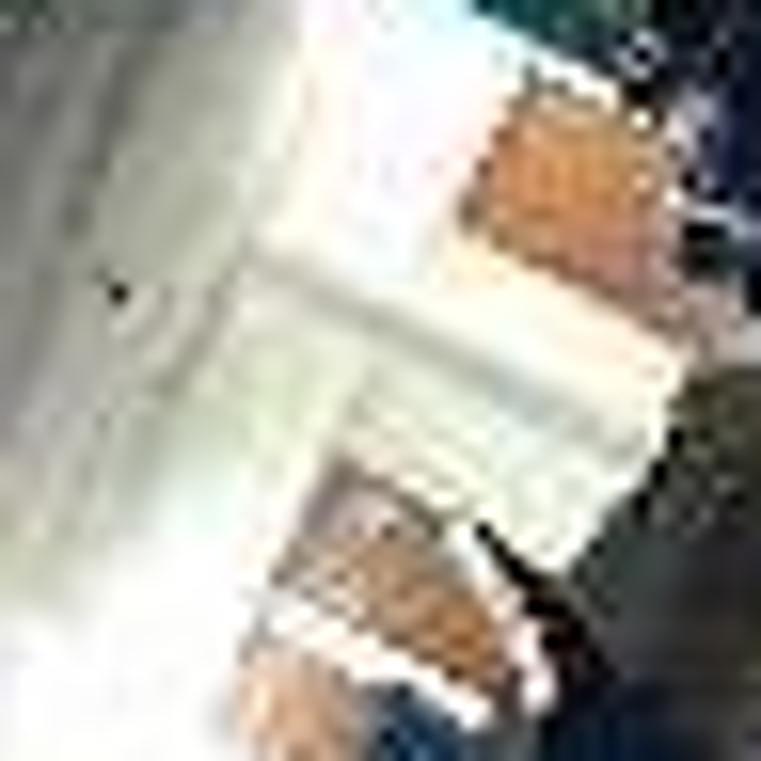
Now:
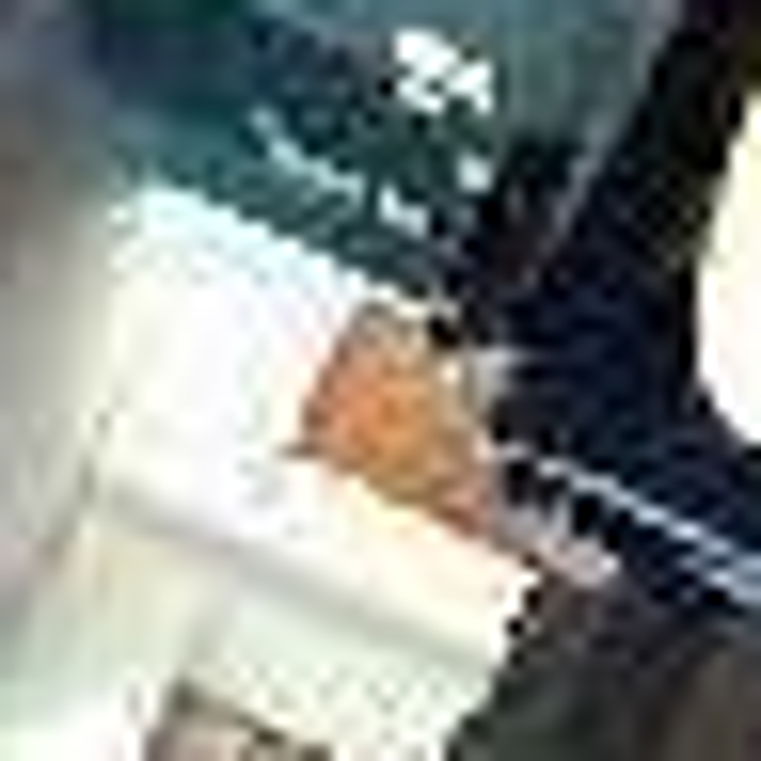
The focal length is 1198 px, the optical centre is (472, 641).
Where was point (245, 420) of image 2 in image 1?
[412, 189]
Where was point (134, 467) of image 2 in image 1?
[297, 236]
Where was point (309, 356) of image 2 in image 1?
[480, 125]
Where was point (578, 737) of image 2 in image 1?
[746, 505]
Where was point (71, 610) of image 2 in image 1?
[229, 377]
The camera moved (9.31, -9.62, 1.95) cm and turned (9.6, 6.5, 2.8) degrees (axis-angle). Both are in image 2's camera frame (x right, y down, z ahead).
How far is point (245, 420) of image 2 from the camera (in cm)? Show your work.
Match in image 1: (412, 189)
Lens distortion: too large to triangulate
Depth by eye ≈ 576.0 cm
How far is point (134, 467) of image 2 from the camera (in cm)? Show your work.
Match in image 1: (297, 236)
Lens distortion: too large to triangulate
Depth by eye ≈ 572.9 cm
